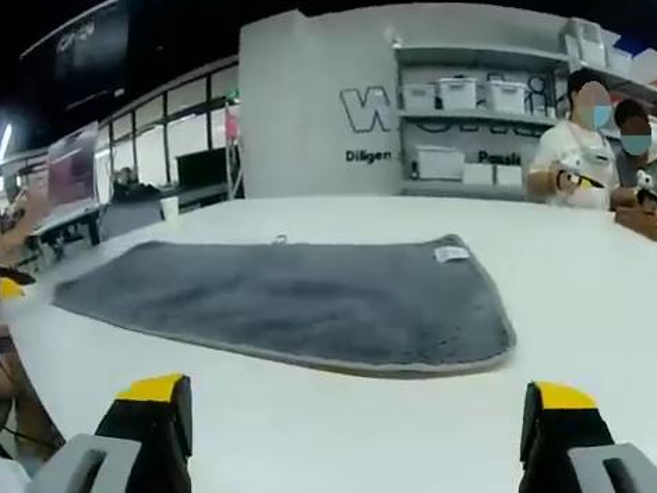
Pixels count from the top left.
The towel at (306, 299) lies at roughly 34.3 centimetres from the camera.
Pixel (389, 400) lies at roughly 19.2 centimetres from the camera.
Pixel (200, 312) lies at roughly 32.3 centimetres from the camera.
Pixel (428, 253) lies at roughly 46.3 centimetres from the camera.
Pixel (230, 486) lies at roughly 12.4 centimetres from the camera.
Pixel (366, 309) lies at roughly 31.4 centimetres from the camera.
